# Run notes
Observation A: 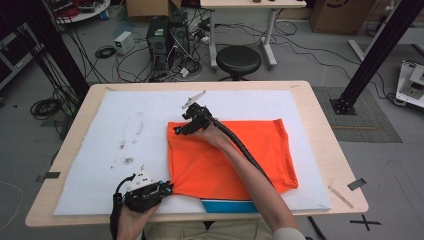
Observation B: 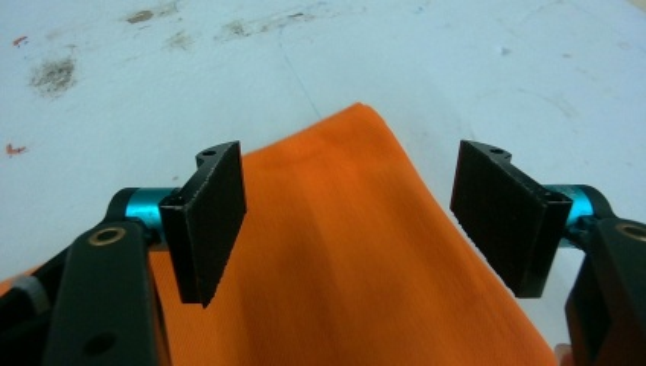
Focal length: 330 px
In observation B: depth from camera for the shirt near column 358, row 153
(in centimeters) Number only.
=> 15
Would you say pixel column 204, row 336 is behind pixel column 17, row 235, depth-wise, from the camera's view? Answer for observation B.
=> No.
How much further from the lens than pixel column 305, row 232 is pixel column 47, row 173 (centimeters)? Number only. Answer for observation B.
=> 3
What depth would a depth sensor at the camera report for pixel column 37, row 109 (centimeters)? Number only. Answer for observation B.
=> 19
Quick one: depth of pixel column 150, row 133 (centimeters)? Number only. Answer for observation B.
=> 17
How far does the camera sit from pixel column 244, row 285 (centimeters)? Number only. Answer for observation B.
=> 13
